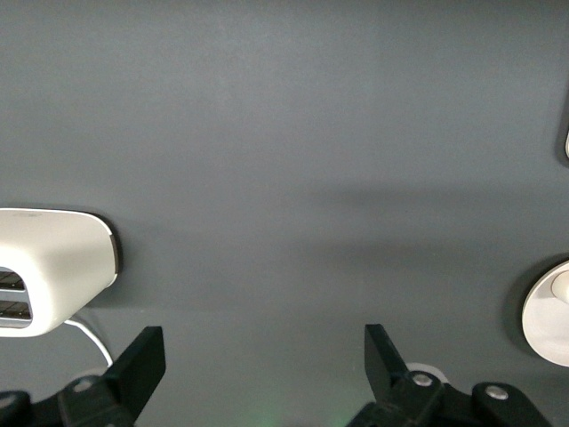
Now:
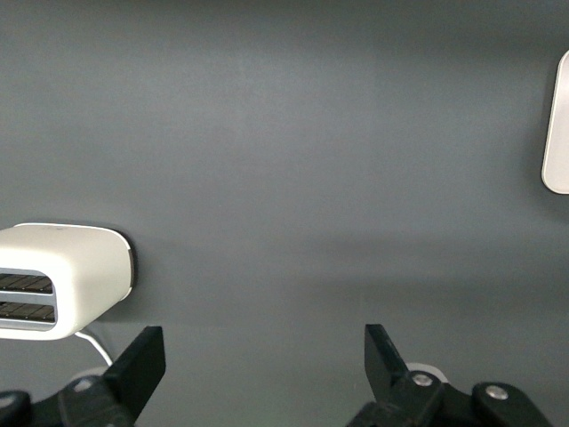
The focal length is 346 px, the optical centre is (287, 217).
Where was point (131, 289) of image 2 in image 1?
[116, 275]
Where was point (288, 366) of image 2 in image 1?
[285, 349]
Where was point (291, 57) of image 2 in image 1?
[279, 12]
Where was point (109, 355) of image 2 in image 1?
[101, 341]
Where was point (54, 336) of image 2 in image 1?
[33, 333]
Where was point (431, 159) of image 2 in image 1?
[440, 130]
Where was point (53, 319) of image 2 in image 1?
[29, 316]
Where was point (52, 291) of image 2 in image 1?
[23, 287]
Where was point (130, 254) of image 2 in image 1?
[112, 240]
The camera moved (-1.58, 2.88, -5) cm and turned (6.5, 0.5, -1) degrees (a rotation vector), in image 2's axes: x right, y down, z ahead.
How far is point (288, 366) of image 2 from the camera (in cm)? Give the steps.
Match in image 1: (285, 349)
Lens distortion: small
Without the rotation = (285, 349) rotated by (-6.5, -0.5, 1) degrees = (279, 396)
Parallax in y = 396 - 366 = 30 px
Pixels from centre = 396 - 217 = 179 px
Depth = (focal length × move down - pixels from centre × move ahead) / parallax = (346 × 2.88 - 179 × (-5)) / 30 = (996.48 - (-895)) / 30 = 1891.48 / 30 = 63.0 cm
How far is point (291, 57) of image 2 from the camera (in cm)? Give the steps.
Match in image 1: (279, 12)
Lens distortion: small
Without the rotation = (279, 12) rotated by (-6.5, -0.5, 1) degrees = (280, 62)
Parallax in x = 280 - 291 = -11 px
Pixels from centre = 280 - 287 = -7 px
Depth = (focal length × move right - pixels from centre × move ahead) / parallax = (346 × (-1.58) - (-7) × (-5)) / (-11) = (-546.68 - 35) / (-11) = -581.68 / (-11) = 52.9 cm
